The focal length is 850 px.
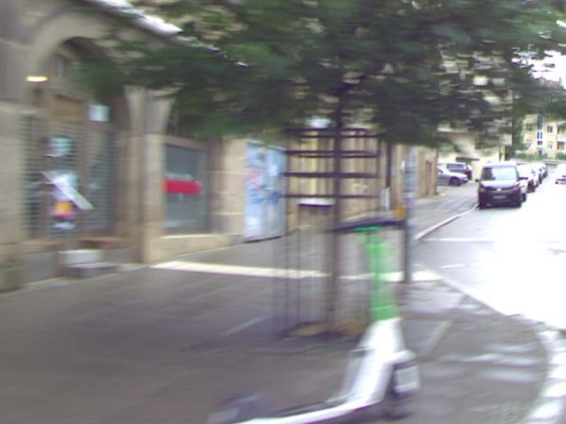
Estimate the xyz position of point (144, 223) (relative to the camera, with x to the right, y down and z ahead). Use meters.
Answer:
(-2.03, 0.16, 13.16)

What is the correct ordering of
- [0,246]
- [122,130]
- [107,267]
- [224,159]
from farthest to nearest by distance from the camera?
[224,159] → [122,130] → [107,267] → [0,246]

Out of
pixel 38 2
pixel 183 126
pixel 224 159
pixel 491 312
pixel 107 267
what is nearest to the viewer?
pixel 183 126

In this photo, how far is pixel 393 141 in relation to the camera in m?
8.24

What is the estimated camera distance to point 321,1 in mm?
5408

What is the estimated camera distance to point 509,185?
3260 cm

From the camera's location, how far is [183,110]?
328 inches

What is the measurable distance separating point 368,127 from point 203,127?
1.81m

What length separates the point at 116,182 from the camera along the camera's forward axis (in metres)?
13.0

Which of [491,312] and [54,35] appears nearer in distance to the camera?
[491,312]

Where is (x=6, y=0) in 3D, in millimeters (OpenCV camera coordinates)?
(-3077, -2313, 9994)

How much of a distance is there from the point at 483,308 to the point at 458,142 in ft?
8.16

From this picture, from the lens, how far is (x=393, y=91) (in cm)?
740

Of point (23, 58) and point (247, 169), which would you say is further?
point (247, 169)

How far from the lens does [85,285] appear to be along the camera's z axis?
10.6 meters

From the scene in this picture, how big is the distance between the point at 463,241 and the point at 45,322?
1206 cm

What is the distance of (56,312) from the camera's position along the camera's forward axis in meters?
8.81

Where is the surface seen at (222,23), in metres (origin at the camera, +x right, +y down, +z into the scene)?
(-0.52, -1.60, 7.54)

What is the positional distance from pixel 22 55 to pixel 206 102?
3.71 metres

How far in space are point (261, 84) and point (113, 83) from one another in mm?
1173

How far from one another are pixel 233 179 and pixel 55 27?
6310 millimetres

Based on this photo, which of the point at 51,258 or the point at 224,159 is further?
the point at 224,159

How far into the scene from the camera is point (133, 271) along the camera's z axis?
39.2 feet
